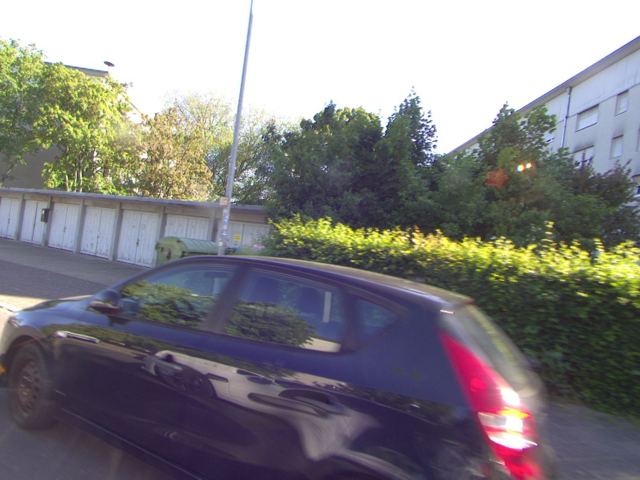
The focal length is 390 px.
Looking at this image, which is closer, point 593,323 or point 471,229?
point 593,323

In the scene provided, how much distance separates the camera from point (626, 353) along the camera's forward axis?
205 inches

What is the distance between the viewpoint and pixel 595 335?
211 inches

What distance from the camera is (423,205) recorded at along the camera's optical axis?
36.6 ft

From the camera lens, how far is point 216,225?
49.0ft

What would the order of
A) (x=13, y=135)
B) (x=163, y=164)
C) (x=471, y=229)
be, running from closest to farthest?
(x=471, y=229), (x=163, y=164), (x=13, y=135)

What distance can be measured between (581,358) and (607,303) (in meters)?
0.76

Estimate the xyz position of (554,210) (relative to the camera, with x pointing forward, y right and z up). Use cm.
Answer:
(1076, 612, 74)

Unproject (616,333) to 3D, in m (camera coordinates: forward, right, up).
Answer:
(5.25, 3.77, -1.16)

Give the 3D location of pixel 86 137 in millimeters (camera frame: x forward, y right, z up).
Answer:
(27193, -16548, 6994)

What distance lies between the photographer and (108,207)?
17828 millimetres

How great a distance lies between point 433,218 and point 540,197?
9.73 ft

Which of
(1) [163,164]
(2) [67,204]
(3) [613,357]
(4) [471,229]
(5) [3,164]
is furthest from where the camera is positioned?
(5) [3,164]

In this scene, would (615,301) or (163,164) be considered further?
(163,164)

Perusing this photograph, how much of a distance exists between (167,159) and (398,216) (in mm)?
20456

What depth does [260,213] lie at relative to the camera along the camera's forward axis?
44.5 feet

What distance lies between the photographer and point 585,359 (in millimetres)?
5391

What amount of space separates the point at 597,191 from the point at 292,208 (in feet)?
27.9

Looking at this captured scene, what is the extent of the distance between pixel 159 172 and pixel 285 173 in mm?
14622

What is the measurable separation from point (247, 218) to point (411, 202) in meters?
5.87

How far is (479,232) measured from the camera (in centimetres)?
1162

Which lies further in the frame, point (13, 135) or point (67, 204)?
point (13, 135)

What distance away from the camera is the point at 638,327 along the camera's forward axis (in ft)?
17.0
